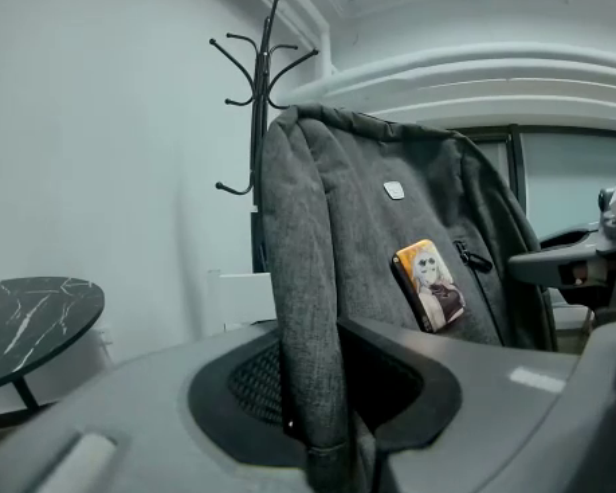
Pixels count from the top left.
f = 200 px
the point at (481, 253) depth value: 16 cm
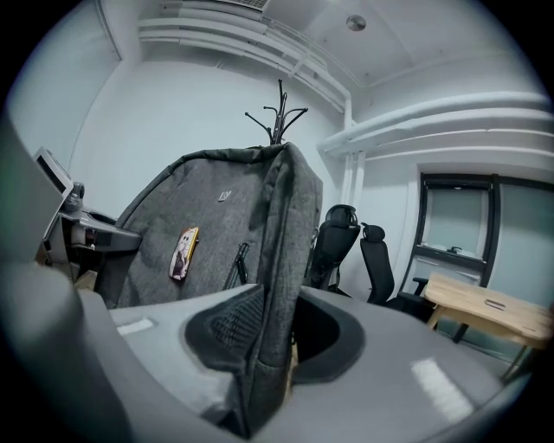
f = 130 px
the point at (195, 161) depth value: 21 cm
